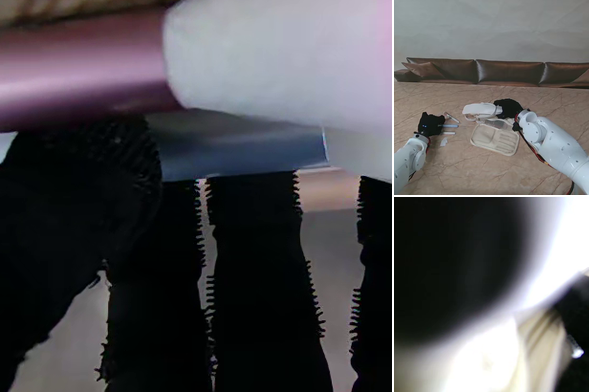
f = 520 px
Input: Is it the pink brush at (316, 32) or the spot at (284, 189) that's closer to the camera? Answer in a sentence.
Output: Pretty sure it's the pink brush at (316, 32).
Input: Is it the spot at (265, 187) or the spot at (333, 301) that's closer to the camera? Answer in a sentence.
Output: Pretty sure it's the spot at (265, 187).
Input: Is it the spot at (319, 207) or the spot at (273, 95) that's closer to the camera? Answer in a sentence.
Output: Pretty sure it's the spot at (273, 95).
